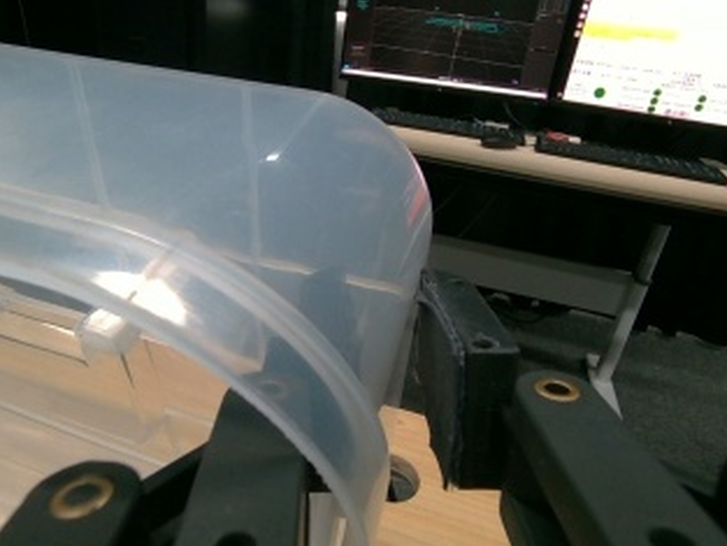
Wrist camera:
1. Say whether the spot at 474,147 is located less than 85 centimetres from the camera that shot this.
No.
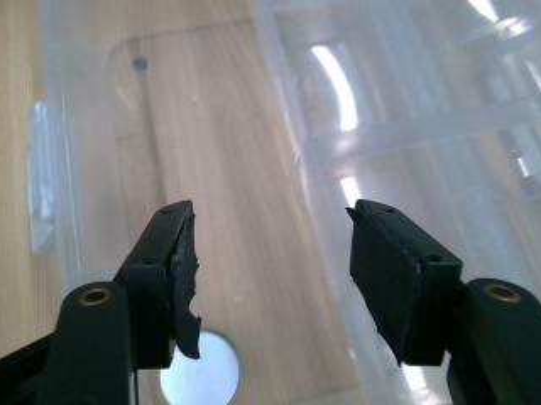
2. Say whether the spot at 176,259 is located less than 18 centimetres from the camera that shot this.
Yes.
